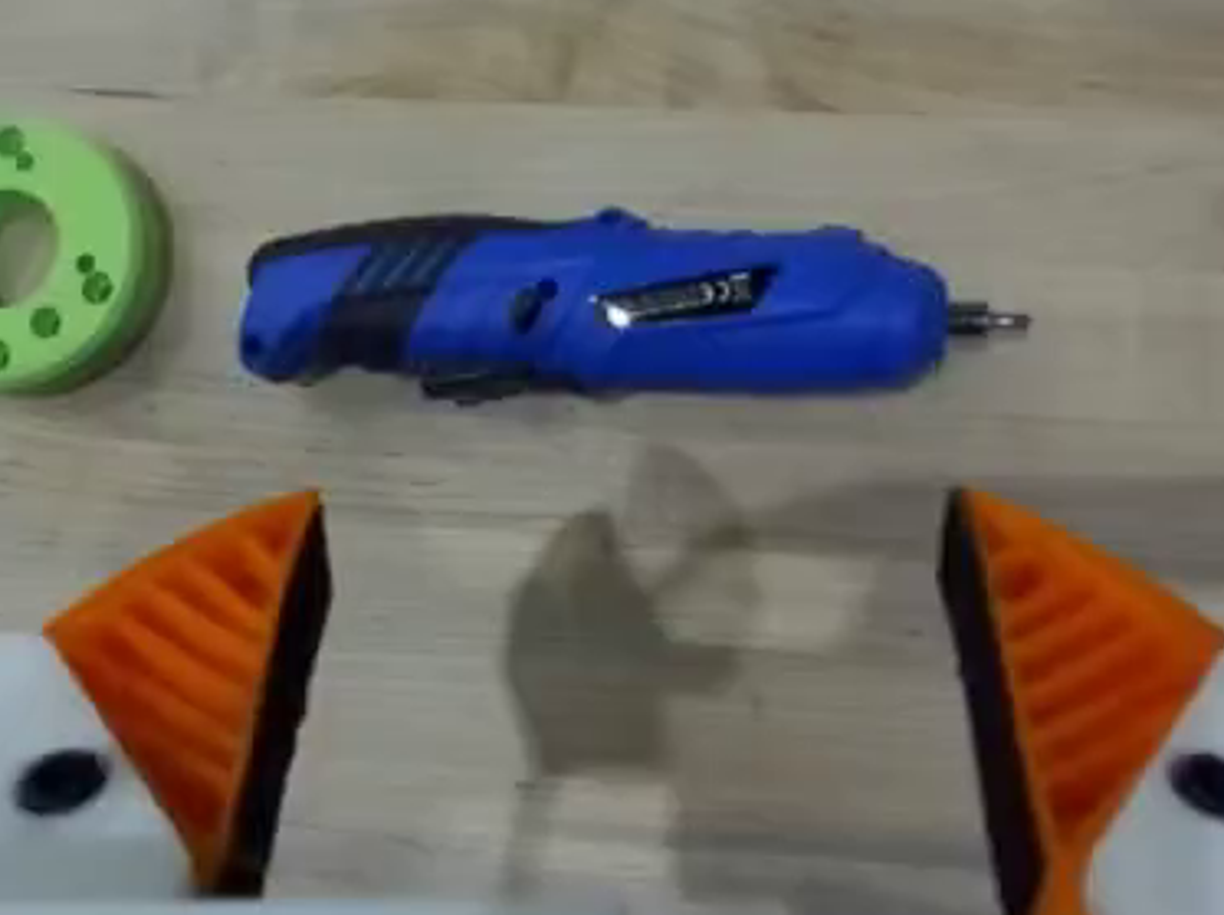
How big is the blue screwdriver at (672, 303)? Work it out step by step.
Physical size ≈ 20.1 cm
Opposite edges: (240, 312), (948, 298)
Size in pixels = √((948 - 240)² + (312 - 298)²) = 708 px
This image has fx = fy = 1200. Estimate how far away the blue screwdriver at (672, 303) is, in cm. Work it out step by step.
Distance from the camera = focal length × physical size / size in pixels = 1200 × 20.1 / 708 = 34.1 cm
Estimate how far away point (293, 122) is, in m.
0.390
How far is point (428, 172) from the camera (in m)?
0.384
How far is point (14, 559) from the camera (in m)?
0.385
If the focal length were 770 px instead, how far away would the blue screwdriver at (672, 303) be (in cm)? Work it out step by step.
Distance from the camera = focal length × physical size / size in pixels = 770 × 20.1 / 708 = 21.9 cm
